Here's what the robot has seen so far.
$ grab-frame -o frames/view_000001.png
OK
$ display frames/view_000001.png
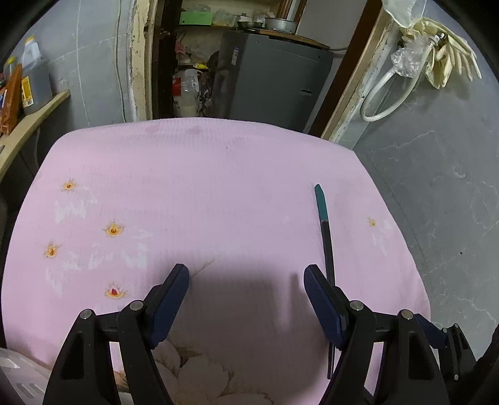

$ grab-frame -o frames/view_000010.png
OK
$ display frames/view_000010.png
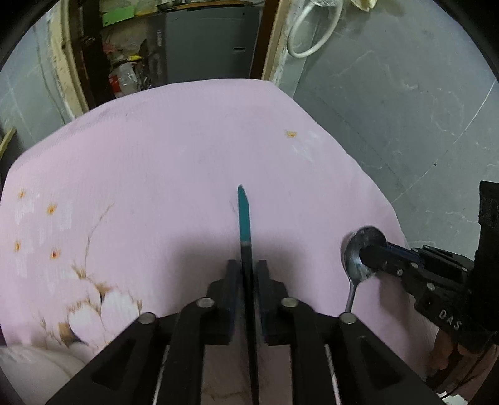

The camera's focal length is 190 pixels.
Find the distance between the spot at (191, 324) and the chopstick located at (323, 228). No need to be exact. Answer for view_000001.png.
14 cm.
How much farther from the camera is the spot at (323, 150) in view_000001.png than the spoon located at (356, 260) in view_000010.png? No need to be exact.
11 cm.
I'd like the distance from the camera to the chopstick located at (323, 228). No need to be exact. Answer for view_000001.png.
17 cm.
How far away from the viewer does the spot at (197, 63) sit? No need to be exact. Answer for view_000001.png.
116 cm.
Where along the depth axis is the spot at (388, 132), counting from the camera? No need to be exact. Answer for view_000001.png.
52 cm.
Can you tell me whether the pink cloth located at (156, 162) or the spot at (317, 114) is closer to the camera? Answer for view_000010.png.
The pink cloth located at (156, 162).
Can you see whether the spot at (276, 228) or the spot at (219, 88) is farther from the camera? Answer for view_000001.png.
The spot at (219, 88).
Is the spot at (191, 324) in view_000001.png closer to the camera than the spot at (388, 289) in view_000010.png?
Yes.
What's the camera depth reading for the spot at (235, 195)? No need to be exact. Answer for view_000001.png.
16 cm.
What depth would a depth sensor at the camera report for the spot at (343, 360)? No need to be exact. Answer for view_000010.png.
4 cm.
